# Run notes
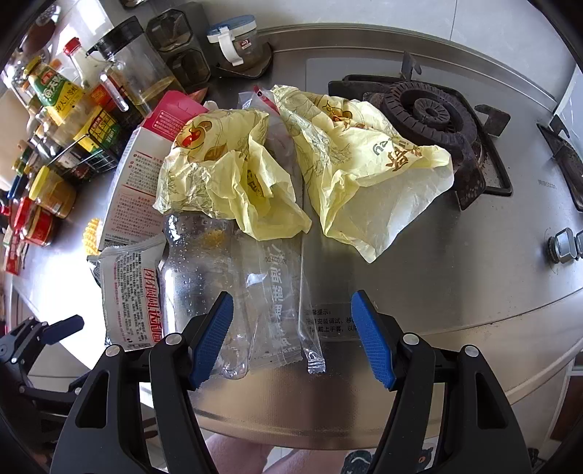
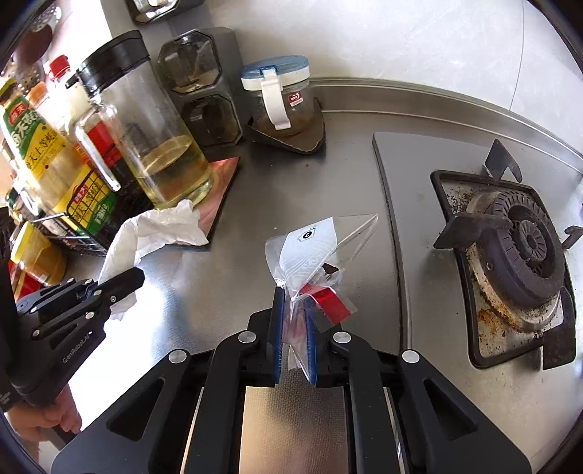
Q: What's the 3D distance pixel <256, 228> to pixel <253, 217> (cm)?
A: Roughly 1.4 centimetres in a straight line.
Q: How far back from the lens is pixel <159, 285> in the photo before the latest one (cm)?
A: Its depth is about 13.8 centimetres.
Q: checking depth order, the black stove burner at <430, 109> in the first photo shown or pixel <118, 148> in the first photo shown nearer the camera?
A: Pretty sure it's the black stove burner at <430, 109> in the first photo shown.
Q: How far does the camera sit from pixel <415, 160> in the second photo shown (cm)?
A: Close to 21.0 centimetres.
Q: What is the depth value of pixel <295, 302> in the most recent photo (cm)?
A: Close to 10.5 centimetres.
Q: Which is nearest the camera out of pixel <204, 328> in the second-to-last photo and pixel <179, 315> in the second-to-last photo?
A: Pixel <204, 328> in the second-to-last photo.
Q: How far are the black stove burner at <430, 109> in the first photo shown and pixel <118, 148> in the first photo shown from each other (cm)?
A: The distance is about 43.6 centimetres.
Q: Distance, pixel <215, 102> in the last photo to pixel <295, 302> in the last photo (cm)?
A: 25.9 centimetres or so.
